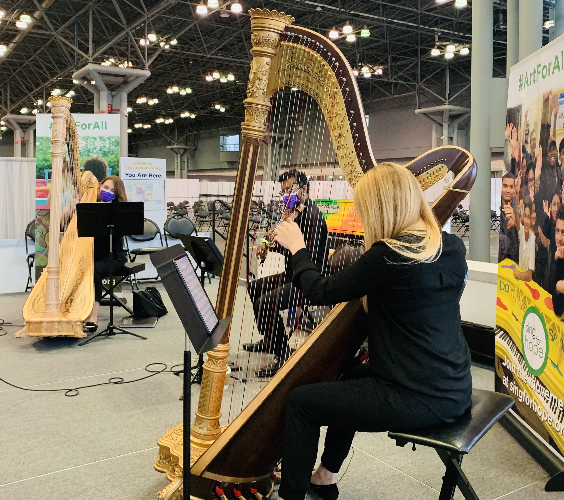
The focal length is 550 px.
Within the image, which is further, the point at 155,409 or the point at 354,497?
the point at 155,409

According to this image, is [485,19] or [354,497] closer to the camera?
[354,497]

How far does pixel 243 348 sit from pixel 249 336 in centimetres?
47

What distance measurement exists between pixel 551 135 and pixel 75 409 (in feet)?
8.40

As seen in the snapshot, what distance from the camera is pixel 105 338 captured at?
4.27 m

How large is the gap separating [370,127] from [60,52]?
950 centimetres

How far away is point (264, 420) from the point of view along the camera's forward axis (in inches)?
67.1

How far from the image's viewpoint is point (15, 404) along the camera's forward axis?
2.90 m

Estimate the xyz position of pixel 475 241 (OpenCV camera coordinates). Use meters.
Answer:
(2.28, -0.10, 6.45)

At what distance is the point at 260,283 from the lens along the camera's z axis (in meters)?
3.60

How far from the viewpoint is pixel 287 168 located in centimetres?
242

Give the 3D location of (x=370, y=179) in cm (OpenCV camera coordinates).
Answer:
(25, -20, 156)

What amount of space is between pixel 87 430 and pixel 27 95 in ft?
59.6

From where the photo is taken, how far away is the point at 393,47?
13953 millimetres

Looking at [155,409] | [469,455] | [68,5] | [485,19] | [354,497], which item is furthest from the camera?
[68,5]

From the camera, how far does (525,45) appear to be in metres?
3.92

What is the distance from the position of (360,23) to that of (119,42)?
552 centimetres

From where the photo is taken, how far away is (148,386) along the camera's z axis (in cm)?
318

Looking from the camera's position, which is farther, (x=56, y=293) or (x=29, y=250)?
(x=29, y=250)

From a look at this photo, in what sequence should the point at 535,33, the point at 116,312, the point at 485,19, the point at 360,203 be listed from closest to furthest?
the point at 360,203
the point at 535,33
the point at 116,312
the point at 485,19

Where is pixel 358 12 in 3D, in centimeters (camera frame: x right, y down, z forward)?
(154, -482, 1105)

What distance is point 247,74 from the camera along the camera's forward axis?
50.8ft

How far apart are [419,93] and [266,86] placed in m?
14.8
